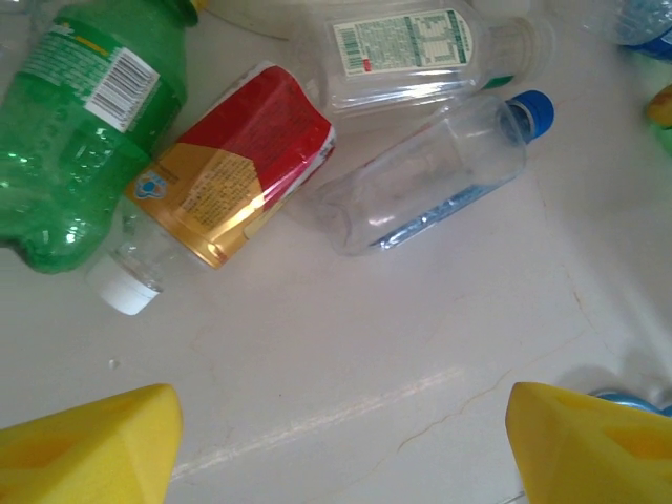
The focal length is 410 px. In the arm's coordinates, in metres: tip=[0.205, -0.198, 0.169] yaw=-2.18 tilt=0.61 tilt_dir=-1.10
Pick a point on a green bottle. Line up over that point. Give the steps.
Green bottle: at (97, 95)
Where the gripper would land: (260, 333)
Error right in the picture ≈ -0.074 m
Error up in the picture ≈ 0.106 m
Picture right, in the arm's axes = (cos(yaw), sin(yaw)) = (cos(-2.18), sin(-2.18)) = (-0.572, -0.820)
Picture up, in the arm's axes = (-sin(yaw), cos(yaw)) = (0.820, -0.572)
Move = error right × picture right + error up × picture up = -0.074 × (-0.572, -0.820) + 0.106 × (0.820, -0.572) = (0.129, 0.000) m
Target = tip + move = (0.205, -0.198) + (0.129, 0.000) = (0.334, -0.198) m
Distance to move = √(0.129² + 0.000²) = 0.129 m
Lined up before the move (within 0.02 m)? 0.129 ≥ 0.02, so no
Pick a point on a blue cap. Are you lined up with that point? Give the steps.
Blue cap: at (536, 104)
Where the gripper would land: (260, 333)
Error right in the picture ≈ 0.162 m
Error up in the picture ≈ 0.137 m
Picture right, in the arm's axes = (cos(yaw), sin(yaw)) = (cos(-2.18), sin(-2.18)) = (-0.572, -0.820)
Picture up, in the arm's axes = (-sin(yaw), cos(yaw)) = (0.820, -0.572)
Move = error right × picture right + error up × picture up = 0.162 × (-0.572, -0.820) + 0.137 × (0.820, -0.572) = (0.020, -0.211) m
Target = tip + move = (0.205, -0.198) + (0.020, -0.211) = (0.225, -0.409) m
Distance to move = √(0.020² + (-0.211)²) = 0.212 m
Lined up (within 0.02 m)? 0.212 ≥ 0.02, so no
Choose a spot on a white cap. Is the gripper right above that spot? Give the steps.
White cap: at (120, 289)
Where the gripper would land: (260, 333)
Error right in the picture ≈ -0.068 m
Error up in the picture ≈ 0.027 m
Picture right, in the arm's axes = (cos(yaw), sin(yaw)) = (cos(-2.18), sin(-2.18)) = (-0.572, -0.820)
Picture up, in the arm's axes = (-sin(yaw), cos(yaw)) = (0.820, -0.572)
Move = error right × picture right + error up × picture up = -0.068 × (-0.572, -0.820) + 0.027 × (0.820, -0.572) = (0.061, 0.040) m
Target = tip + move = (0.205, -0.198) + (0.061, 0.040) = (0.266, -0.158) m
Distance to move = √(0.061² + 0.040²) = 0.073 m
Lined up (within 0.02 m)? 0.073 ≥ 0.02, so no
